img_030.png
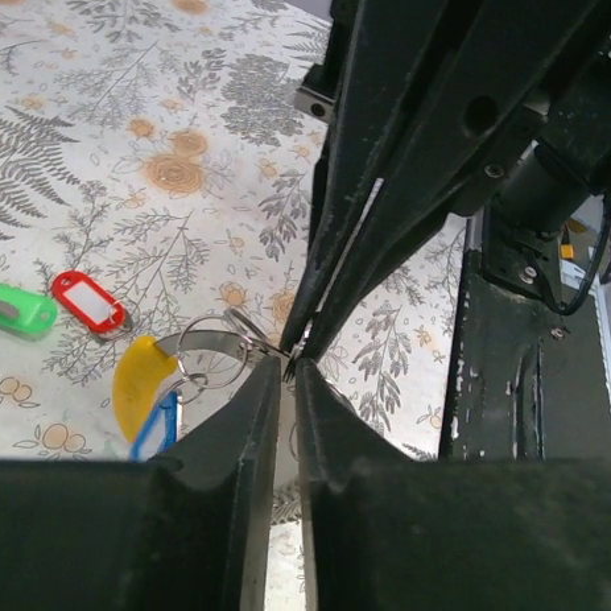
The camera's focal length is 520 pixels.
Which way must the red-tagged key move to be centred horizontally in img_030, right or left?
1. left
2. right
2
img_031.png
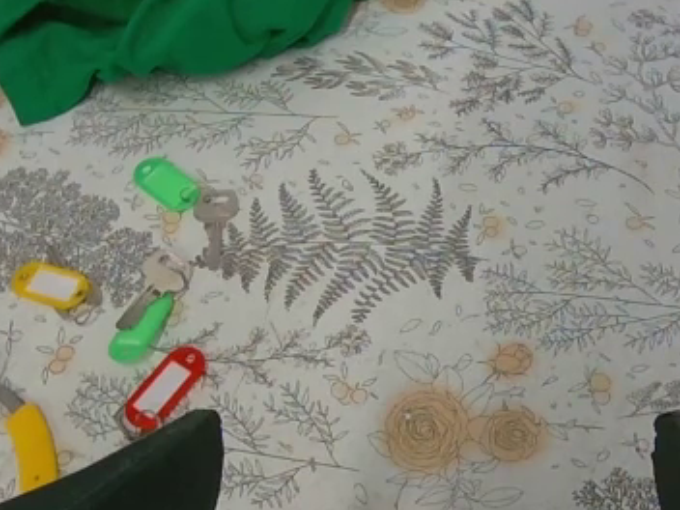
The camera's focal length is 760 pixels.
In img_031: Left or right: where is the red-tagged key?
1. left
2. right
1
